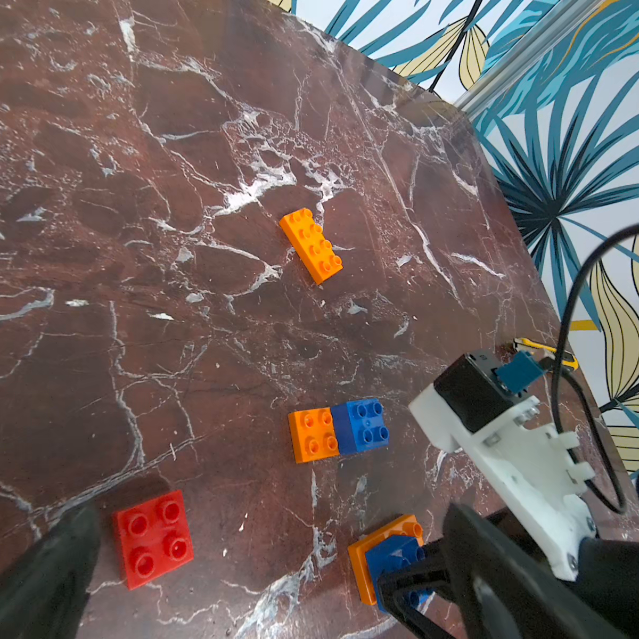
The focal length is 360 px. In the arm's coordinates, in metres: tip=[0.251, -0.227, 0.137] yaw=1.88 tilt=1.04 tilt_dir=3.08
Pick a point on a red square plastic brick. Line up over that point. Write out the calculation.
Red square plastic brick: pixel (151, 526)
Going straight down, the gripper lands at: (154, 516)
Error right in the image ≈ 0.000 m
Error up in the image ≈ -0.004 m
Image right, in the arm's axes = (cos(yaw), sin(yaw)) = (cos(1.88), sin(1.88)) = (-0.304, 0.953)
Image up, in the arm's axes = (-sin(yaw), cos(yaw)) = (-0.953, -0.304)
Move = error right · image right + error up · image up = 0.000 · (-0.304, 0.953) + (-0.004) · (-0.953, -0.304) = (0.004, 0.001) m
New position = tip + move = (0.251, -0.227) + (0.004, 0.001) = (0.255, -0.226) m
Distance to move = √(0.004² + 0.001²) = 0.004 m
Lined up before moving (within 0.02 m)? 0.004 < 0.02, so yes
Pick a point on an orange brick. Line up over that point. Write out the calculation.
Orange brick: pixel (304, 231)
Going straight down, the gripper lands at: (154, 516)
Error right in the image ≈ 0.102 m
Error up in the image ≈ 0.208 m
Image right, in the arm's axes = (cos(yaw), sin(yaw)) = (cos(1.88), sin(1.88)) = (-0.304, 0.953)
Image up, in the arm's axes = (-sin(yaw), cos(yaw)) = (-0.953, -0.304)
Move = error right · image right + error up · image up = 0.102 · (-0.304, 0.953) + 0.208 · (-0.953, -0.304) = (-0.229, 0.034) m
New position = tip + move = (0.251, -0.227) + (-0.229, 0.034) = (0.022, -0.193) m
Distance to move = √((-0.229)² + 0.034²) = 0.232 m
Lined up before moving (within 0.02 m)? 0.232 ≥ 0.02, so no
